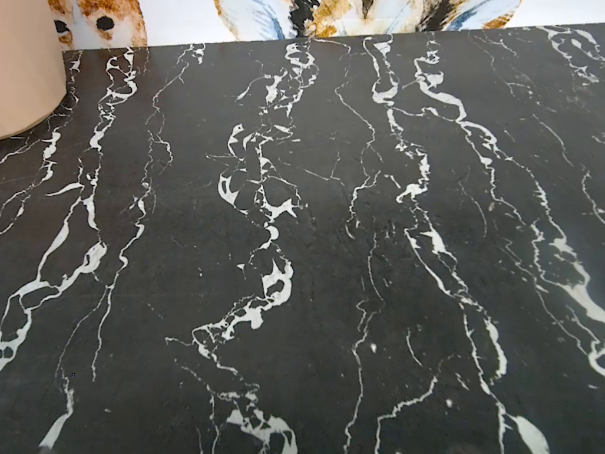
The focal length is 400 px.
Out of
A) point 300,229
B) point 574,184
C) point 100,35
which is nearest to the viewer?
point 300,229

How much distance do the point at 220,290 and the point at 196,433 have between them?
0.066 meters

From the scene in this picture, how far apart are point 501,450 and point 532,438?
14 millimetres

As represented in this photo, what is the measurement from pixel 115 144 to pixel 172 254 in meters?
0.112

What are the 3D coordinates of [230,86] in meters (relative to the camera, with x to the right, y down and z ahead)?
(-0.061, -0.106, 0.322)

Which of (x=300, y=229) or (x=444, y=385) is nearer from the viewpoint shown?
(x=444, y=385)

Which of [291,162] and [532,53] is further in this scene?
[532,53]

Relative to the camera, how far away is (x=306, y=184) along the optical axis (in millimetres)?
250

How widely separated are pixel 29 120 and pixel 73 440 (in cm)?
23.0

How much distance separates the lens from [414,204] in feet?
0.791

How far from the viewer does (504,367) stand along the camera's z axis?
17.9 centimetres

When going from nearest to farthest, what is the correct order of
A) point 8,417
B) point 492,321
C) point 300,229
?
point 8,417 < point 492,321 < point 300,229

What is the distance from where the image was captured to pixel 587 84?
326mm

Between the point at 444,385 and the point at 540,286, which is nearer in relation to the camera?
the point at 444,385

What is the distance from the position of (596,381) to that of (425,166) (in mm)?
137

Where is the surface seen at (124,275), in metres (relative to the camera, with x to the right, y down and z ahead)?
(-0.096, 0.024, 0.201)

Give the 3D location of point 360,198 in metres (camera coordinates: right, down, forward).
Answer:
(0.033, -0.015, 0.243)

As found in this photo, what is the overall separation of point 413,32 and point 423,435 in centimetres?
36.6

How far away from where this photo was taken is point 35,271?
20.1cm

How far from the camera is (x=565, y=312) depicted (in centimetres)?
19.8

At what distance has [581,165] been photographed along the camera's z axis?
0.265 metres

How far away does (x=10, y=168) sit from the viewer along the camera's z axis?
0.255 metres

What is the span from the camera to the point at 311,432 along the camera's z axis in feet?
0.514
